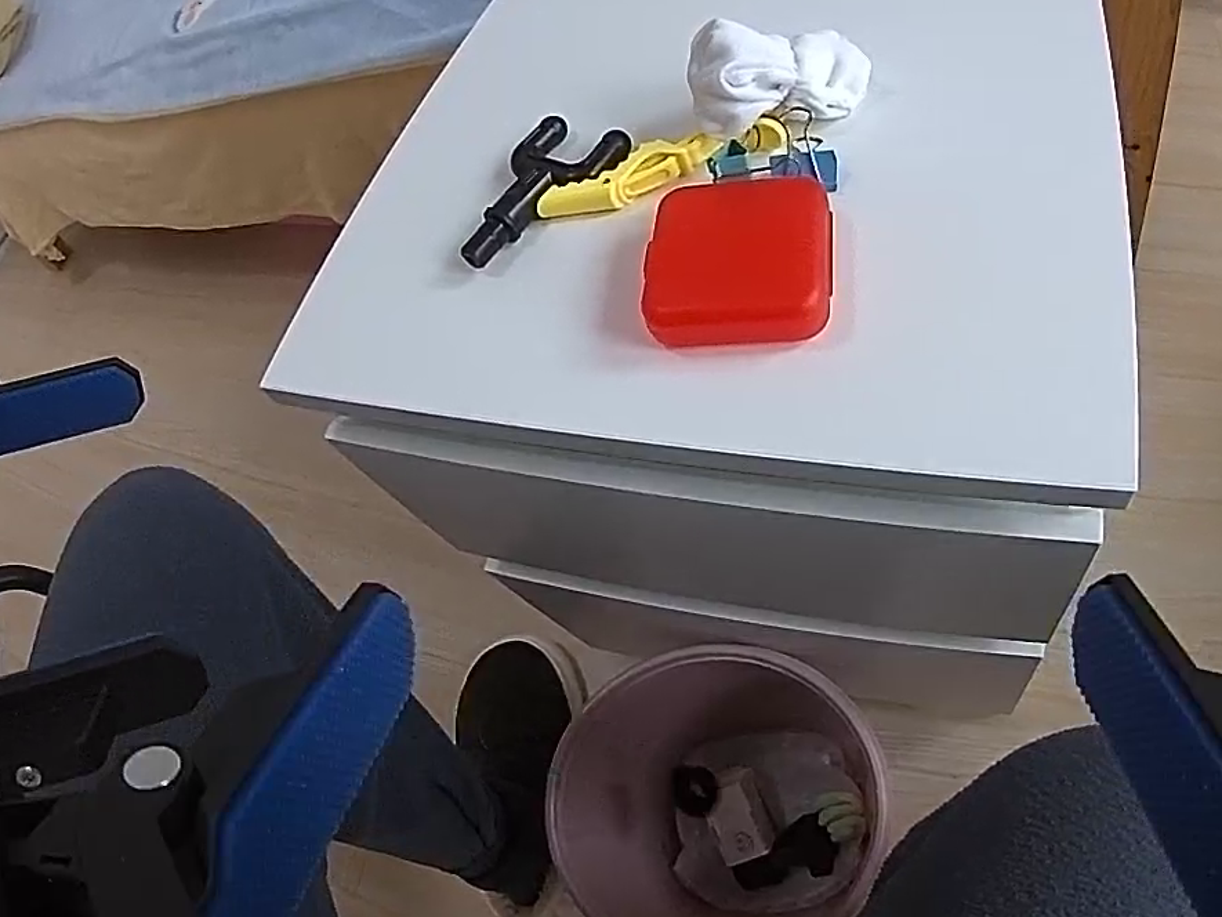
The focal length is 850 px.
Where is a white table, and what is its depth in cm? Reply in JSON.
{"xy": [943, 403], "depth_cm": 26.0}
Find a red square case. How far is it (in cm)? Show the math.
Pixel: (738, 264)
Edge pixels: (642, 269), (833, 259)
Apparent size = sqrt((833 - 642)**2 + (269 - 259)**2) = 191 px
Actual size ~ 6.5 cm
Depth = focal length * actual size / apparent size = 850 * 6.5 / 191 = 28.9 cm
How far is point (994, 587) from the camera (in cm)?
32.7
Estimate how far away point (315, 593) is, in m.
0.374
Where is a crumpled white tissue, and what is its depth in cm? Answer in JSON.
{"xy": [776, 71], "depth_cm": 31.4}
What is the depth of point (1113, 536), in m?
0.686
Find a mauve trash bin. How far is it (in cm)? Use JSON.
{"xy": [717, 823], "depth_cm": 57.5}
